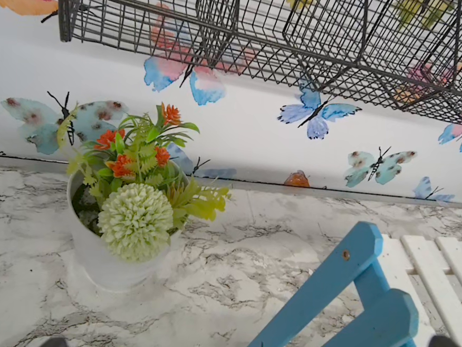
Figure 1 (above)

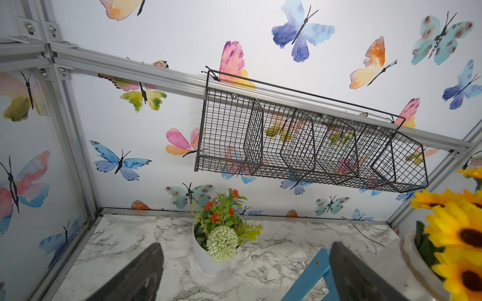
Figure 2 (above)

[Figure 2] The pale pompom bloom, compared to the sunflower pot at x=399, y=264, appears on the left side in the image.
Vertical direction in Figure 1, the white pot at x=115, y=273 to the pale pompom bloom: up.
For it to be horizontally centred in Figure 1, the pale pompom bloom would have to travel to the right.
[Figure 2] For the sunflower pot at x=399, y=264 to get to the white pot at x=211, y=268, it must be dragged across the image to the left.
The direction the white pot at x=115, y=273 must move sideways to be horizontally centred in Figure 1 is right.
